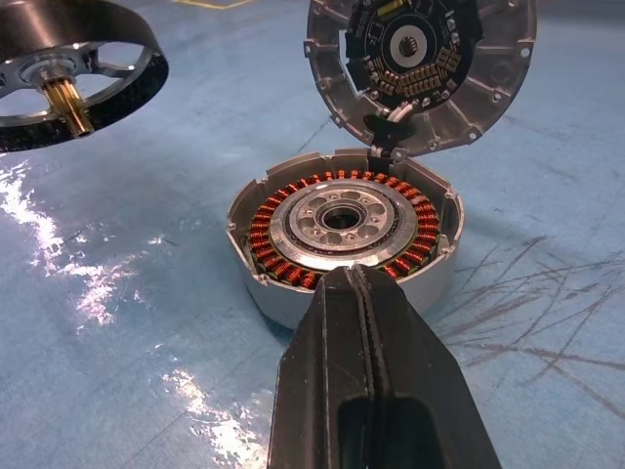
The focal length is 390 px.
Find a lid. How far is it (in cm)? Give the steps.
Pixel: (428, 72)
Edge pixels: (315, 79), (523, 79)
Apparent size = 523 - 315 = 208 px
Physical size ≈ 8.9 cm
Distance from the camera = focal length · physical size / apparent size = 390 · 8.9 / 208 = 16.7 cm
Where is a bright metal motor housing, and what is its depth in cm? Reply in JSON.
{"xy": [280, 302], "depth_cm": 13.5}
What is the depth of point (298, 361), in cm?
6.9
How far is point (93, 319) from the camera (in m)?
0.169
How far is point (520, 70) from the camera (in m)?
0.138
